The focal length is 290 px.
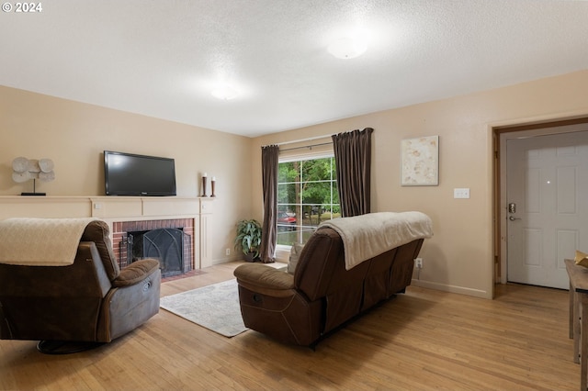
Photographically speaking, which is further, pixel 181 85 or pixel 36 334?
pixel 181 85

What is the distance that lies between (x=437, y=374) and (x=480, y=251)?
2084mm

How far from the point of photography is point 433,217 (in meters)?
3.84

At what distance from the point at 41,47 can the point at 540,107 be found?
4.81 meters

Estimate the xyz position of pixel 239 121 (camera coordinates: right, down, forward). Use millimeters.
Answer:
(-913, -1235, 4871)

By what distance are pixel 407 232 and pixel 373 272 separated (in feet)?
1.67

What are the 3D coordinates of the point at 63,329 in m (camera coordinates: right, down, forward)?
(-1.71, 0.99, 2.16)

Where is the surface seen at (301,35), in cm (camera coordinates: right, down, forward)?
(6, -124, 226)

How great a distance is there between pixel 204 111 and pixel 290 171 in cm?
201

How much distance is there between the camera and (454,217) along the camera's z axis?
368 centimetres

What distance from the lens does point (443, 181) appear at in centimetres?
376

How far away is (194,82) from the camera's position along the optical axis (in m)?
3.21

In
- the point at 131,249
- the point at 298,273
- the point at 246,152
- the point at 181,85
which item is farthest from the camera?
the point at 246,152

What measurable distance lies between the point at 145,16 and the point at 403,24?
1.85 meters

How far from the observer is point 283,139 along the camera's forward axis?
18.1 ft

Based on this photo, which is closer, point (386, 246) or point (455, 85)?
point (386, 246)

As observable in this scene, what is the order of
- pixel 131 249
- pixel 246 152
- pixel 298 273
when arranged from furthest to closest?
1. pixel 246 152
2. pixel 131 249
3. pixel 298 273

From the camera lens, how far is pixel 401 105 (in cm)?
400

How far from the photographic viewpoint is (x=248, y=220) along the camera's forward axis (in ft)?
19.1

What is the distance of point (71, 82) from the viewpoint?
3.18 m

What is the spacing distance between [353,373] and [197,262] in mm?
3632

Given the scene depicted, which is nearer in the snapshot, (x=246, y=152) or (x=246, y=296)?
(x=246, y=296)

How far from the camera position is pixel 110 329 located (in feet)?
7.26
